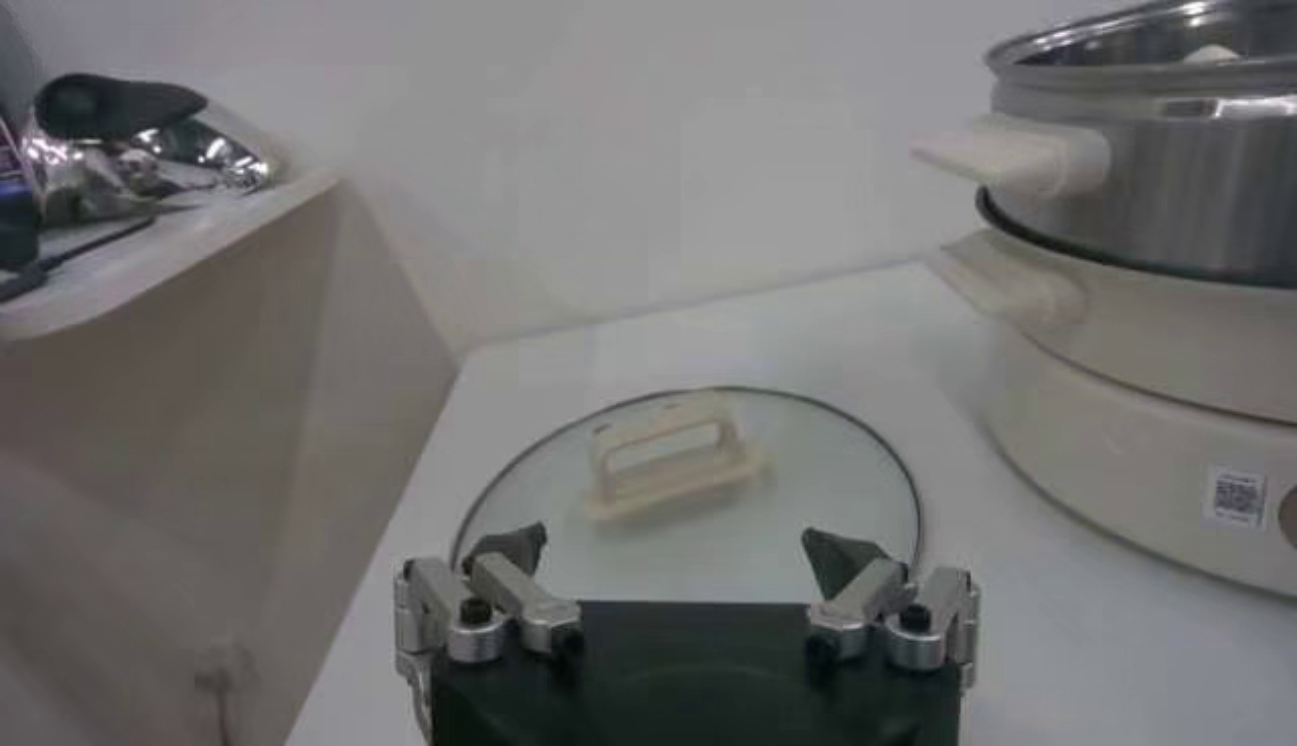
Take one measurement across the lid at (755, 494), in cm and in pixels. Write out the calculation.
Real size ≈ 28.4 cm
Edges: (481, 494), (917, 494)
Size in the image = 917 - 481 = 436 px
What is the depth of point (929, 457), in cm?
41.4
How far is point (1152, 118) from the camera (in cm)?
23.9
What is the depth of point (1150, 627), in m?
0.290
